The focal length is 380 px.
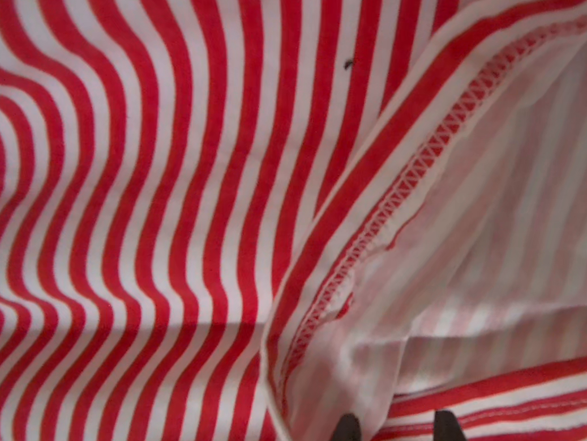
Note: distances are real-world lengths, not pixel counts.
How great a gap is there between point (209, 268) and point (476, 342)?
0.088 m

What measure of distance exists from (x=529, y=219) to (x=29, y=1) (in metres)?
0.144

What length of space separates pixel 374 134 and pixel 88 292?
4.39 inches

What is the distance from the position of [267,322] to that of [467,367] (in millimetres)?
64

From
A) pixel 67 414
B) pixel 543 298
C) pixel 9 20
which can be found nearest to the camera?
pixel 543 298

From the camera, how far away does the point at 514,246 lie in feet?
0.322

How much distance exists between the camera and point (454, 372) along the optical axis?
113 mm

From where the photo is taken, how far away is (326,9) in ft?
0.332

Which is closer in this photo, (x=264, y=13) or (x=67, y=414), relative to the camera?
(x=264, y=13)

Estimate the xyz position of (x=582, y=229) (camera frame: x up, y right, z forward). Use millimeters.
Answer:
(-3, 81, 90)

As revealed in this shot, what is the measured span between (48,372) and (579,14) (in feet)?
0.661

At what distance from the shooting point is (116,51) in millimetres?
121

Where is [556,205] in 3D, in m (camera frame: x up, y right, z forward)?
(0.004, 0.073, 0.092)

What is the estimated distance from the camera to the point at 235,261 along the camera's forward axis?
5.13 inches

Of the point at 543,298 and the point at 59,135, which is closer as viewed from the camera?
the point at 543,298

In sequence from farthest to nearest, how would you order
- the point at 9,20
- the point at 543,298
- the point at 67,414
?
the point at 67,414 > the point at 9,20 > the point at 543,298

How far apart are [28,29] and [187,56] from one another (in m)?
0.040

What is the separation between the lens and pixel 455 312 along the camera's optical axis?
10.9 cm

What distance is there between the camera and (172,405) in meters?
0.149

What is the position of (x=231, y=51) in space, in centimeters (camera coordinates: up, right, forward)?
(4.4, -1.5, 11.3)

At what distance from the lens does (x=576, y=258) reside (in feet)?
0.304

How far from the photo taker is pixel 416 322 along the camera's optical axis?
4.43 inches
